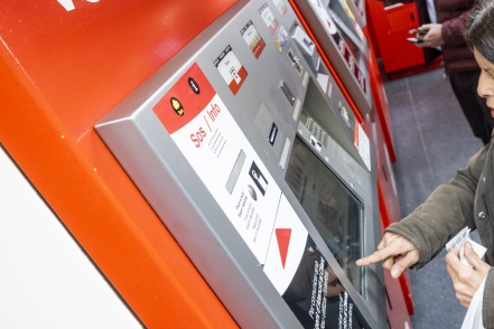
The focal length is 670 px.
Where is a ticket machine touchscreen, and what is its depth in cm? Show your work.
Position in the image: (328, 206)
Endpoints: (296, 138), (363, 285)
Size in pixels = √((363 − 296)² + (285 − 138)²) = 162 px
Actual size ≈ 36.8 cm
Depth = focal length × actual size ÷ size in pixels = 670 × 36.8 ÷ 162 = 152.2 cm
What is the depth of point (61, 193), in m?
1.026
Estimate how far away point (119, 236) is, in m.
1.046
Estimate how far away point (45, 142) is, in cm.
100.3
